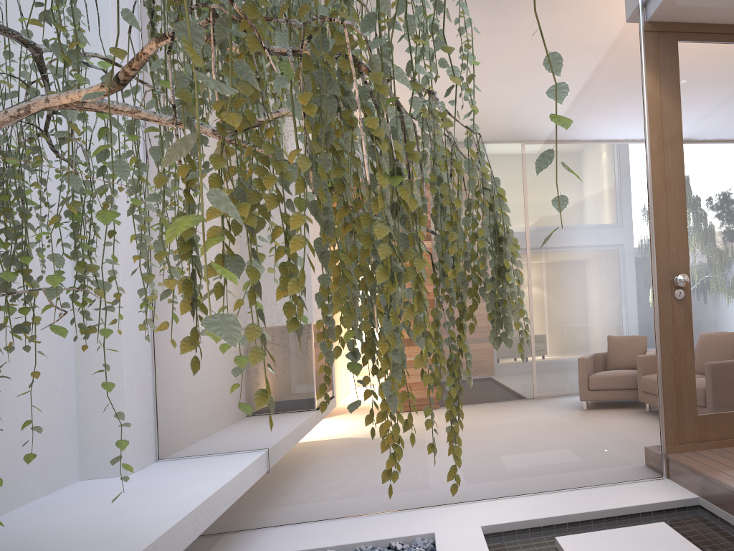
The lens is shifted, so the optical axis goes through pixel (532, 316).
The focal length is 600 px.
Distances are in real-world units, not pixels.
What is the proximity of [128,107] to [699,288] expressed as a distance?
117 inches

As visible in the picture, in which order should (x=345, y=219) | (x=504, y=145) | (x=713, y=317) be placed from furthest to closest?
(x=713, y=317) → (x=504, y=145) → (x=345, y=219)

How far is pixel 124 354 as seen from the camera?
262cm

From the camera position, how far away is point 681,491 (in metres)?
3.14

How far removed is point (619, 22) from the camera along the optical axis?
3.41 metres

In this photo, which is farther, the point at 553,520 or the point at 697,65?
the point at 697,65

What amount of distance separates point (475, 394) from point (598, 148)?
1.51 metres

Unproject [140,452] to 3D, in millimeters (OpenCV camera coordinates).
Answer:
(-1782, 615, 2726)

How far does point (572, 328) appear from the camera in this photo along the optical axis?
3317 millimetres

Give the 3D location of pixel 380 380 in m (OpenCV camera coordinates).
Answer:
(-0.80, 0.33, 3.11)

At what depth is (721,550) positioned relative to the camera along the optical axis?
2449 millimetres

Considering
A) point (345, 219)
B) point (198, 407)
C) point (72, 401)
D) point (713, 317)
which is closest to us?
point (345, 219)

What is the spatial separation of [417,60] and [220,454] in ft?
8.24

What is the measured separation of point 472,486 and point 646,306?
136 cm

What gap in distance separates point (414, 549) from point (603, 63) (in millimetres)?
2691

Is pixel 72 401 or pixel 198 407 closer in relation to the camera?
pixel 72 401

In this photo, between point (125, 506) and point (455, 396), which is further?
point (125, 506)

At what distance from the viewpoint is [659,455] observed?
340 centimetres

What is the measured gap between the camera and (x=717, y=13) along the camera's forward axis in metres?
3.40

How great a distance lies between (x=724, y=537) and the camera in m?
2.60

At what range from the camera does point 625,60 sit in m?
3.41

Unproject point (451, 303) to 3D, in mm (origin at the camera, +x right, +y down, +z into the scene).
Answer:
(-168, -26, 1193)

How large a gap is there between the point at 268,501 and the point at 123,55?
102 inches
